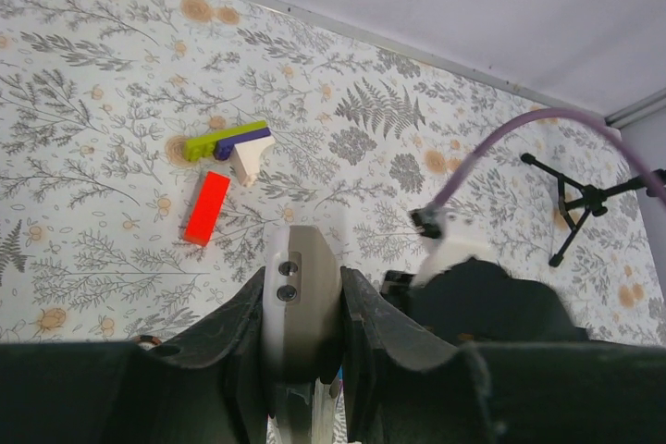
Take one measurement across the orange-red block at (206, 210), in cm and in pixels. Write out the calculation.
Physical span ~ 7.8 cm
Edge pixels: (194, 243), (220, 174)
Apparent span = sqrt((220 - 194)**2 + (243 - 174)**2) = 74 px
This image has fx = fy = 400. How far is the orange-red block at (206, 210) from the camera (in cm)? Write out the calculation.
Distance = focal length * physical span / apparent span = 400 * 7.8 / 74 = 42.2 cm
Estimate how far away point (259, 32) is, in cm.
53.5
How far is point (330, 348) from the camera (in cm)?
10.6
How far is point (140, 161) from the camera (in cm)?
42.3
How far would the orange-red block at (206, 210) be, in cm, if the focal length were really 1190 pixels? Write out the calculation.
Distance = focal length * physical span / apparent span = 1190 * 7.8 / 74 = 125.4 cm
